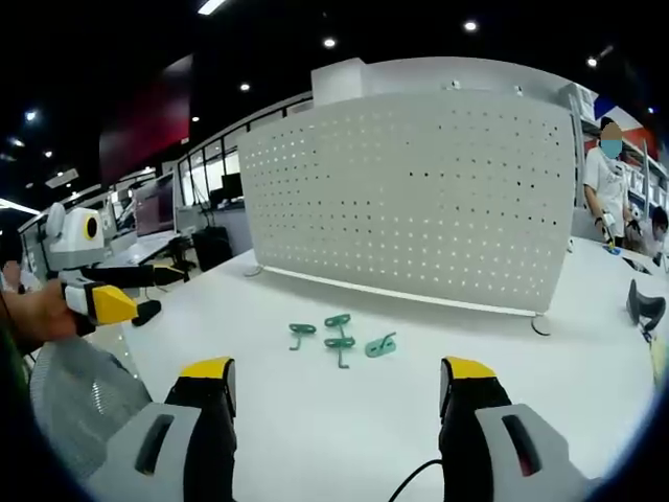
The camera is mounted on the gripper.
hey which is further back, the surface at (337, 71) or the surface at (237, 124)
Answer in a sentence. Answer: For the surface at (337, 71) versus the surface at (237, 124), the deeper object is the surface at (237, 124).
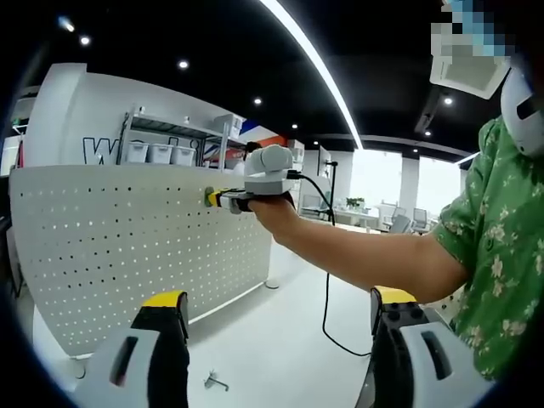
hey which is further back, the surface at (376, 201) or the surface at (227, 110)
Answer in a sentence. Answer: For the surface at (376, 201) versus the surface at (227, 110), the deeper object is the surface at (376, 201).
